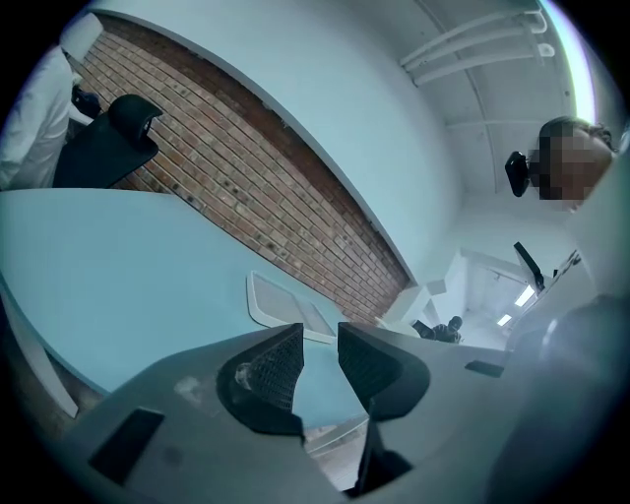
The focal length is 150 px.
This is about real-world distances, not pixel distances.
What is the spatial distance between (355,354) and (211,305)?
29.6cm

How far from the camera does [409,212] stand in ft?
3.68

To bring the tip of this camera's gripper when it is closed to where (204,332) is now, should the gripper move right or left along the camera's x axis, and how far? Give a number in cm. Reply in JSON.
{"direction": "left", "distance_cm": 19.0}

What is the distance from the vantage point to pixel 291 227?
896mm

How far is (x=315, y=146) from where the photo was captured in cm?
71.9

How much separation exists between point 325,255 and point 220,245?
0.68 meters

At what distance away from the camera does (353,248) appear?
1141 mm

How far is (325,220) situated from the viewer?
973 millimetres

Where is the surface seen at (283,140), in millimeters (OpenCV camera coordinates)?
(-187, -639, 724)

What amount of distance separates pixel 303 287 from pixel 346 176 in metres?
0.72

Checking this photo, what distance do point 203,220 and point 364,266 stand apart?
46.54 inches

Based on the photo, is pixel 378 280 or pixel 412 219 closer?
pixel 412 219

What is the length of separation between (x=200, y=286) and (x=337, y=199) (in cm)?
90.7

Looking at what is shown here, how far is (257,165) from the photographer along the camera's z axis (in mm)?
714

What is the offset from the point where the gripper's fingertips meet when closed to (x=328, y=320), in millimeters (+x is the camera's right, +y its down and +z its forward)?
(47, 276, 565)

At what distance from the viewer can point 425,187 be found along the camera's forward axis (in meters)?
1.15

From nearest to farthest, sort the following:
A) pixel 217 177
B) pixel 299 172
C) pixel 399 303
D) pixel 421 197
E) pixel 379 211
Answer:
pixel 217 177
pixel 299 172
pixel 379 211
pixel 421 197
pixel 399 303

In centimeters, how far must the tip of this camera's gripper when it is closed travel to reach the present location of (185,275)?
32.7

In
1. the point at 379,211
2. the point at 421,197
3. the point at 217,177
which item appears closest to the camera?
the point at 217,177

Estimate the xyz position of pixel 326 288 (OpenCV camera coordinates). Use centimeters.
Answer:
(7.4, 28.9, 113.6)

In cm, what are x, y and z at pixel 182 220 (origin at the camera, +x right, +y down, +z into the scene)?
(-49.5, -11.4, 43.4)

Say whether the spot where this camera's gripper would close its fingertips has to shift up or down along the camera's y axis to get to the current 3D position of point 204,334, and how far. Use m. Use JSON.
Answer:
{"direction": "down", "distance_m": 0.078}

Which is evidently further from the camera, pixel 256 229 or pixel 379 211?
pixel 379 211

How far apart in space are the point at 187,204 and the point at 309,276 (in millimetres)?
862

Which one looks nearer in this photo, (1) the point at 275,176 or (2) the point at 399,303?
(1) the point at 275,176

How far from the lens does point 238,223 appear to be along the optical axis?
761mm

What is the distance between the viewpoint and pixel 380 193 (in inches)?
37.02
